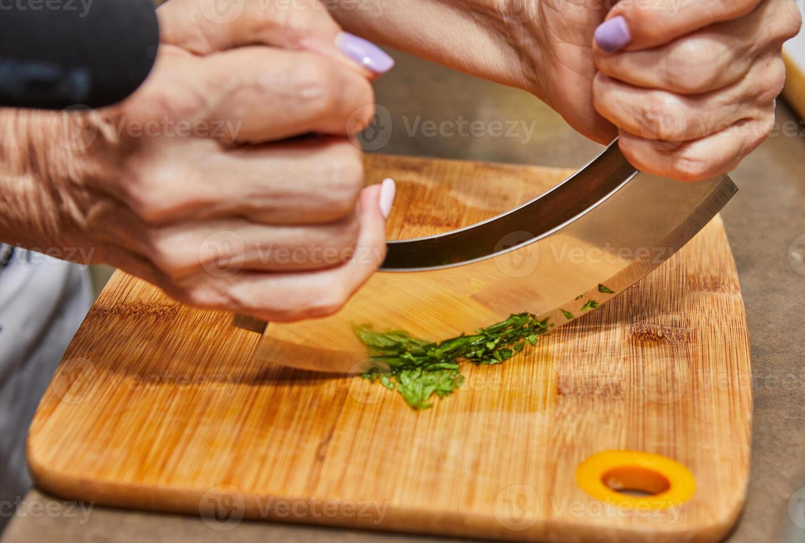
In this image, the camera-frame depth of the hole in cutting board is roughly 0.383 m.
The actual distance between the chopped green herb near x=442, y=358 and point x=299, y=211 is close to 0.092 m.
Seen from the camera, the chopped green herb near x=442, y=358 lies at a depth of 0.426 m.
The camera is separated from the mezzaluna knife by 0.425 m.
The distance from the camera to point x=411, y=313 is 0.419 m.
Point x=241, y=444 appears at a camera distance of 0.387 m.
